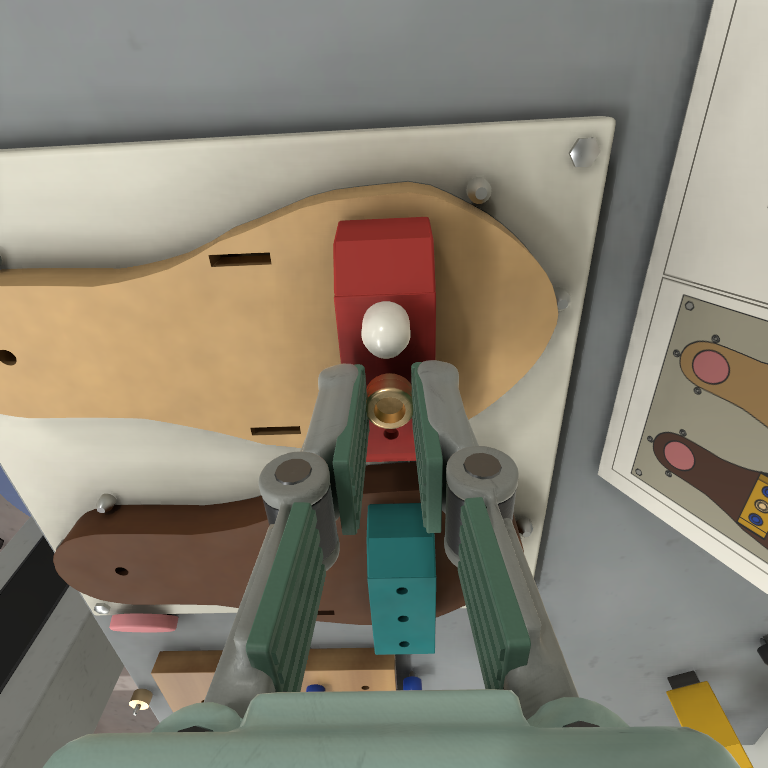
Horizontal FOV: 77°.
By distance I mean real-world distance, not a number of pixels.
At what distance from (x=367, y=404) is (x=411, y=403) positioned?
0.51 inches

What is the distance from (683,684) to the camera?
0.356 metres

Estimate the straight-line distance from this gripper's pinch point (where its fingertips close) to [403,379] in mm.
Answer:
17

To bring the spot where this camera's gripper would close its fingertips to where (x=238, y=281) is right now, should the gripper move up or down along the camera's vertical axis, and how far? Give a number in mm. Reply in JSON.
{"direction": "up", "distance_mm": 48}

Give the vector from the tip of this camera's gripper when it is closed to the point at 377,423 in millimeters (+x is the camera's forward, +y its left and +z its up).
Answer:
(10, 4, 0)

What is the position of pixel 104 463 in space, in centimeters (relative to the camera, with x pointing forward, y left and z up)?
(24.2, 14.1, -4.0)

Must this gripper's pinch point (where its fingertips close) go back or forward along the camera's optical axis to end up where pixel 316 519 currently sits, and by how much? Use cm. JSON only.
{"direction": "back", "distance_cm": 3.8}

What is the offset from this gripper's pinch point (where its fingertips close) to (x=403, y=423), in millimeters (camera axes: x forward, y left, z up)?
(10, -4, 0)

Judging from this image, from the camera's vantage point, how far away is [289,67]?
16.3 centimetres

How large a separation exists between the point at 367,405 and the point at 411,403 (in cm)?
1.3

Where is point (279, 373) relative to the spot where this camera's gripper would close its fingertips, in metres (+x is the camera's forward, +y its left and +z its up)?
(0.054, 0.043, 0.016)

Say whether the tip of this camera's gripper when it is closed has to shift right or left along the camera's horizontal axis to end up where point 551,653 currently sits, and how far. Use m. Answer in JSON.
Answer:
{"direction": "right", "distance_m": 0.024}

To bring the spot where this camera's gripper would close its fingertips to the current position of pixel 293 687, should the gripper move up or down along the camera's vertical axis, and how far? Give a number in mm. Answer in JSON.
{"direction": "down", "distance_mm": 41}

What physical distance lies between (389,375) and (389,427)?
16 mm

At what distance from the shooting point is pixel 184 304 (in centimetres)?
17.5

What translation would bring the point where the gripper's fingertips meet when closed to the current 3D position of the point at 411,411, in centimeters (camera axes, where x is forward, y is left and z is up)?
(0.8, -0.7, 0.3)

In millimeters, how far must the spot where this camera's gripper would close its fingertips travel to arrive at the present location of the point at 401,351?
21

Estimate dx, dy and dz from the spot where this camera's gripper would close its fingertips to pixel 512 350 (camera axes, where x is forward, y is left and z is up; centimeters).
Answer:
(4.7, -4.7, 2.4)

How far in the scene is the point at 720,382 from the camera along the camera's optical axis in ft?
0.594

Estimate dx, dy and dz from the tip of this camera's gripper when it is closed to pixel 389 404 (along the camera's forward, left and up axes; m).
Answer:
(0.011, 0.000, 0.005)
